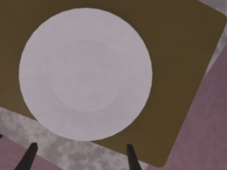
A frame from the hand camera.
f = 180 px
> How far from the camera would you say the plate at pixel 85,74 is? Tell me briefly.
The depth is 15 inches.
> Could you estimate how far the point at 178,36 is from the camera? Tell me briefly.
Maybe 16 inches.
> Depth reading at the point at 188,93? Tell me briefly.
Depth: 17 inches.
> What's the z-distance of the point at 147,107 from the camera? Tell me briefly.
The point at 147,107 sits about 16 inches away.
